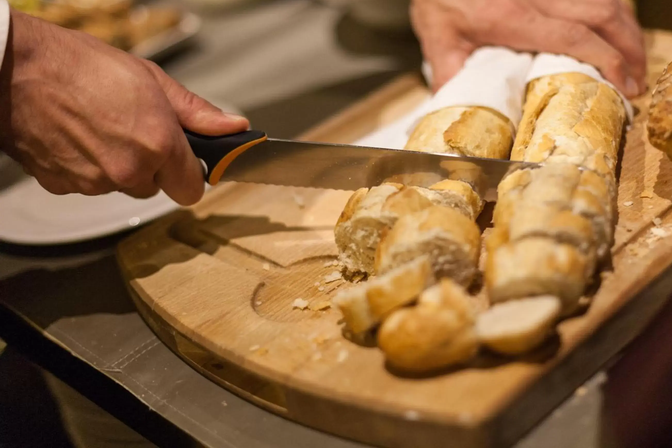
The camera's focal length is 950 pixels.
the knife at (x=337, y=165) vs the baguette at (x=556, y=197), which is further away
the knife
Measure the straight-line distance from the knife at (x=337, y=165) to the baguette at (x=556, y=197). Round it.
about 18 cm
